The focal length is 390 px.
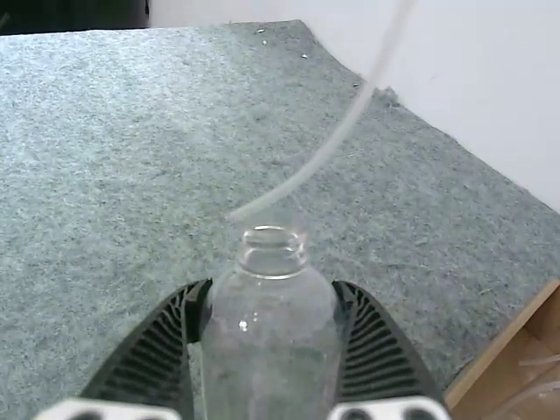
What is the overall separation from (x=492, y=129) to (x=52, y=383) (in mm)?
423

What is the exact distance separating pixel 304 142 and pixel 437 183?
13.2cm

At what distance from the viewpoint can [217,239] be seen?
0.284 m

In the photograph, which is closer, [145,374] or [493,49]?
[145,374]

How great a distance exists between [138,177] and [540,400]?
1.042 feet

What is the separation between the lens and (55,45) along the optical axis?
418mm

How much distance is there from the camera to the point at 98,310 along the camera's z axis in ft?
0.771

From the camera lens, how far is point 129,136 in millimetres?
340

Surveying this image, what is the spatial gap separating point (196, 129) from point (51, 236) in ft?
0.503

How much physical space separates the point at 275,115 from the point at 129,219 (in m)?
0.183

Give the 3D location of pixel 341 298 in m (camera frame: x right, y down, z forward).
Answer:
(0.016, 0.027, 0.120)

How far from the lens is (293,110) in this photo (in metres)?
0.409

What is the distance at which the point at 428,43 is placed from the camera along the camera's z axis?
0.433 metres

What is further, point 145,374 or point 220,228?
point 220,228

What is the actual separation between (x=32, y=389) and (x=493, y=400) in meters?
0.260

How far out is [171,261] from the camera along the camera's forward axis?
0.265 m

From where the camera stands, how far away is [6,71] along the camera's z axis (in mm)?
375

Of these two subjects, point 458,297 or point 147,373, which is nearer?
point 147,373

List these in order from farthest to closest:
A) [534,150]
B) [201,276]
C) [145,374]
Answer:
[534,150] > [201,276] > [145,374]

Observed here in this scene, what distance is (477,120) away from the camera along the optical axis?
41.5cm

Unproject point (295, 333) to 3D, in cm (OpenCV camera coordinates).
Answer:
(0.2, 3.6, 11.5)

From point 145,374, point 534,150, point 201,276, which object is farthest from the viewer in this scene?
point 534,150

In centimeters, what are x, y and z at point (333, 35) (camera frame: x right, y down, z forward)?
(6.0, -23.0, 51.9)
